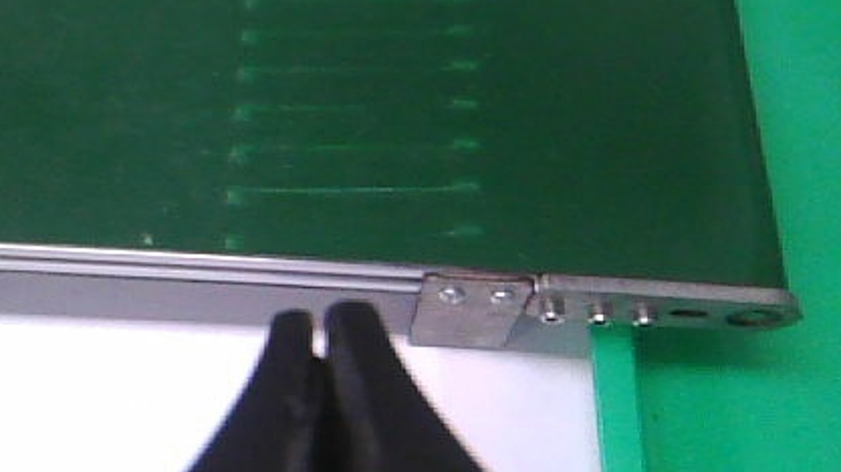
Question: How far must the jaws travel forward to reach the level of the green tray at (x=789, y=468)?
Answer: The green tray at (x=789, y=468): 7.1 in.

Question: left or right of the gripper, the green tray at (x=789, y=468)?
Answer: Going by the photo, right.

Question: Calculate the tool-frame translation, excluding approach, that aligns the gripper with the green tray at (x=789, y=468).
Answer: It's 6.1 in right and 6.3 in down in the gripper's frame.

